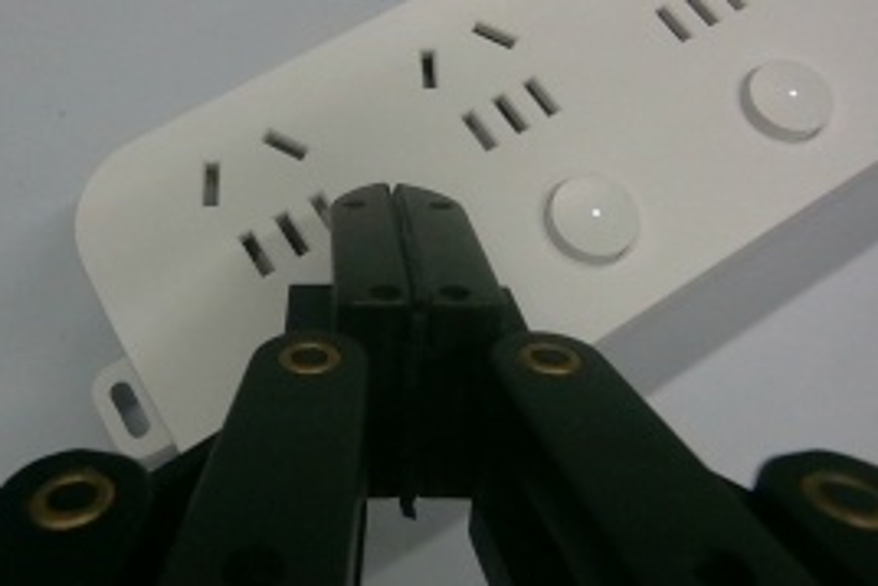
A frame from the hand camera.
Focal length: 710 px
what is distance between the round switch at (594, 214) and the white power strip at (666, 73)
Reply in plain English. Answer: From the round switch at (594, 214) to the white power strip at (666, 73) it is 3 cm.
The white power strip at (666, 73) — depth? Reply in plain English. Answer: The white power strip at (666, 73) is at a depth of 12 cm.
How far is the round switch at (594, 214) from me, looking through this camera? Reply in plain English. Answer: The depth of the round switch at (594, 214) is 11 cm.
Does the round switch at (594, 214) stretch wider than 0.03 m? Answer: no
